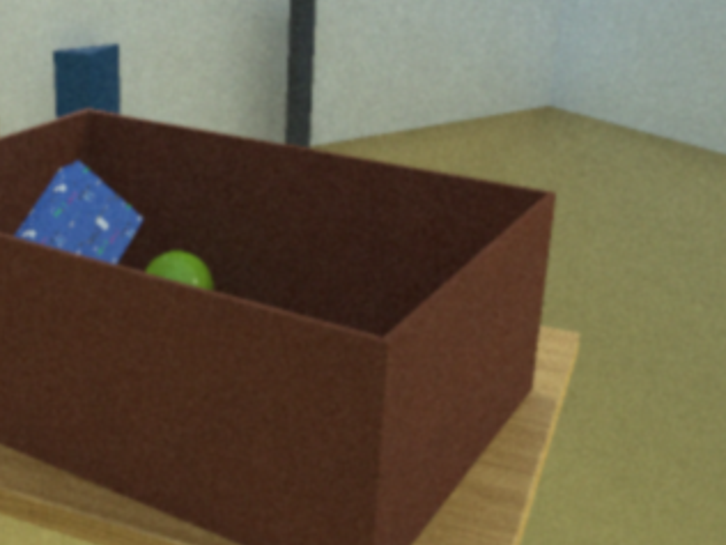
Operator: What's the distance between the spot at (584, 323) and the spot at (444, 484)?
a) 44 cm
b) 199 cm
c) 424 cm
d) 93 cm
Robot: b) 199 cm
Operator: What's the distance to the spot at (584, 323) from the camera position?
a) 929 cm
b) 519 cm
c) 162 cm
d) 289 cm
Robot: d) 289 cm
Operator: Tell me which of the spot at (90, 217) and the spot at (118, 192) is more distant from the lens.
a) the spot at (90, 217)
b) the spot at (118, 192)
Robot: b) the spot at (118, 192)
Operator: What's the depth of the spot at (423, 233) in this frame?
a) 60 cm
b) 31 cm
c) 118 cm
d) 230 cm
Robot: c) 118 cm
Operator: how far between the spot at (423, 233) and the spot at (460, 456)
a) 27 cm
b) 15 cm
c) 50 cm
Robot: a) 27 cm
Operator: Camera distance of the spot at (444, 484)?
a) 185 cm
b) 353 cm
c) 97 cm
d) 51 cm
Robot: c) 97 cm
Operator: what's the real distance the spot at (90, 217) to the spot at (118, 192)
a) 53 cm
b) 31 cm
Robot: b) 31 cm
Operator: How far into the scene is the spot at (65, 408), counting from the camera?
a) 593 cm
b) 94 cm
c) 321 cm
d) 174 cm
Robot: b) 94 cm
